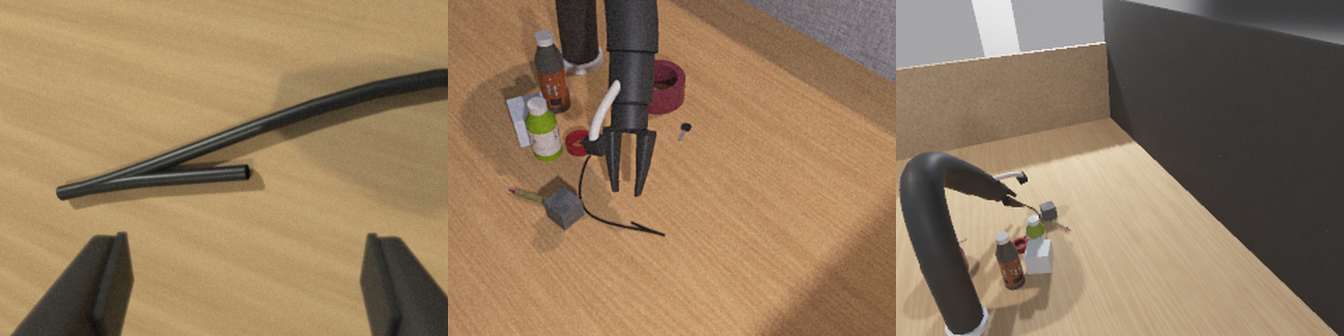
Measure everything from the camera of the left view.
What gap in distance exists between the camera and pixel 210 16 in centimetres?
15.0

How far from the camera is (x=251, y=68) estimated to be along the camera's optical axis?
0.145 meters

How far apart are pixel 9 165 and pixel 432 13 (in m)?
0.129

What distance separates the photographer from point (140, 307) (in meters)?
0.155

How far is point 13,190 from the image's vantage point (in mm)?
174

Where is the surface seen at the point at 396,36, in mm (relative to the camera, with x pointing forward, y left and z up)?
(130, -41, 31)

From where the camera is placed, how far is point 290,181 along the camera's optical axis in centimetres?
13.9

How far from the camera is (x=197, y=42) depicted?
0.151 meters

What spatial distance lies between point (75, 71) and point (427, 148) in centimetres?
10.2

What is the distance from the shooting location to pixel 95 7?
0.165 metres

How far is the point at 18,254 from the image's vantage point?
0.172 m

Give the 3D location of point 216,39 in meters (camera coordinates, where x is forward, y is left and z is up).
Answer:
(0.149, 0.002, 0.034)

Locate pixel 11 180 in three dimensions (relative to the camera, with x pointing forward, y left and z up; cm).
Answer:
(17.4, 6.5, -0.4)

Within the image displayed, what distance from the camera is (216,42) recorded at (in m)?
0.149

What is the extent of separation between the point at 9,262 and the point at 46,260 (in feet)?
0.046

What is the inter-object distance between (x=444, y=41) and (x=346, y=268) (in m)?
0.058

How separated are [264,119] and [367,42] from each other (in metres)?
0.031
